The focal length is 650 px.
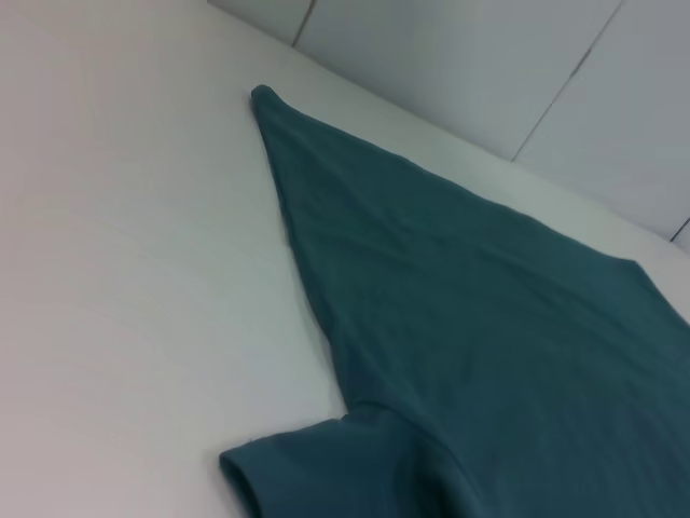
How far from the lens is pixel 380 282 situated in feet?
1.385

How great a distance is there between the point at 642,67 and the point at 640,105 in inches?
2.40

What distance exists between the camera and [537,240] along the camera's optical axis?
708mm

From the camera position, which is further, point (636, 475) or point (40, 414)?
point (636, 475)

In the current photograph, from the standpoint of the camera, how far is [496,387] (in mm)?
381

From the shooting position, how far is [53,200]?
316mm

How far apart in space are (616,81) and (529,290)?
0.602m

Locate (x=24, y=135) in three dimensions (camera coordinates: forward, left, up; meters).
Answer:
(0.353, 0.167, 0.068)

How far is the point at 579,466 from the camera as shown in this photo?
35.4cm

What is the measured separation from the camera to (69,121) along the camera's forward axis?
0.393 m

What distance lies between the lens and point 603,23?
3.159 feet

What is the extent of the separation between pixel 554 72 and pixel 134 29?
640mm

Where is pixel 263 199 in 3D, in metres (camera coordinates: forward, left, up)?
(0.443, 0.050, 0.044)

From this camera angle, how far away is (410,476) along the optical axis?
0.276 metres

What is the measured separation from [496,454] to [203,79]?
424mm

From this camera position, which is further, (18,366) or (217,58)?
(217,58)

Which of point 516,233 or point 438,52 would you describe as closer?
point 516,233

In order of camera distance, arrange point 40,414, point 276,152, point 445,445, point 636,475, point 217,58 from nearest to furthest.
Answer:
point 40,414 → point 445,445 → point 636,475 → point 276,152 → point 217,58

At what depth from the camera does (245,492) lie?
0.749 ft

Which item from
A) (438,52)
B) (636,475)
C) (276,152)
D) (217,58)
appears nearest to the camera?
(636,475)

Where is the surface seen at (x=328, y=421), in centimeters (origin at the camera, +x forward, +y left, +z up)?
(28.3, 0.4, -6.8)

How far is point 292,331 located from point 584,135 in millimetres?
869

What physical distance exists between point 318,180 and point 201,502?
33.7cm
